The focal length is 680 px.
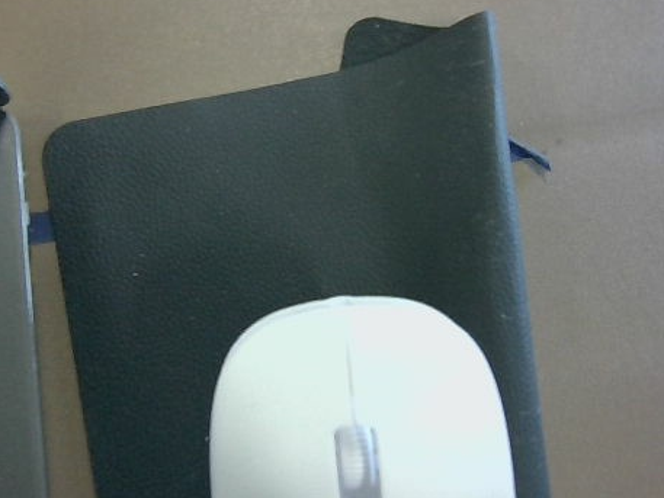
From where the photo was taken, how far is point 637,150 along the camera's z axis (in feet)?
0.762

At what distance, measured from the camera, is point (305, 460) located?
131 millimetres

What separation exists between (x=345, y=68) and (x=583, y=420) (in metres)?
0.134

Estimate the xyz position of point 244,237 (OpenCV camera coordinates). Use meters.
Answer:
(-0.026, -0.004, 0.203)

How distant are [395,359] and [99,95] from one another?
0.136m

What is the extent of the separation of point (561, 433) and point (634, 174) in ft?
0.296

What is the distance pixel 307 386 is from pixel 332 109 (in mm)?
109

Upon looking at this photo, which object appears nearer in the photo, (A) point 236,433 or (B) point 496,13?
(A) point 236,433

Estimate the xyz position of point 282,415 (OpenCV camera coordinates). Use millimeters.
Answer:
(-10, 33, 134)

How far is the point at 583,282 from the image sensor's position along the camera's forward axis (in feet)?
0.717

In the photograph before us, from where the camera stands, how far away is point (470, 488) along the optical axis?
0.430 feet

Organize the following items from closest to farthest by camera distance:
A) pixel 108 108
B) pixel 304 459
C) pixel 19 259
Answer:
pixel 304 459 < pixel 19 259 < pixel 108 108

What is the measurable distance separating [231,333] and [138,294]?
1.16 inches

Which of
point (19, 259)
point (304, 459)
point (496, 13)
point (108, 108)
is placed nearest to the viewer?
point (304, 459)

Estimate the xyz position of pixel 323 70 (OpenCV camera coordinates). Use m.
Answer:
(-0.003, -0.060, 0.224)

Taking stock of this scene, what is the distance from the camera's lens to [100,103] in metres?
0.212

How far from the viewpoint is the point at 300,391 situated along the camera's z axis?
135mm

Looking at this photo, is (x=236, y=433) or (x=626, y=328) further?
(x=626, y=328)

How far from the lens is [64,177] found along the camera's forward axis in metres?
0.203

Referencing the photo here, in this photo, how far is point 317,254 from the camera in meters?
0.202

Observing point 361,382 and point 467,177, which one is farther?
point 467,177

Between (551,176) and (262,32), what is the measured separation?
108 mm

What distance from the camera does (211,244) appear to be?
0.201 meters
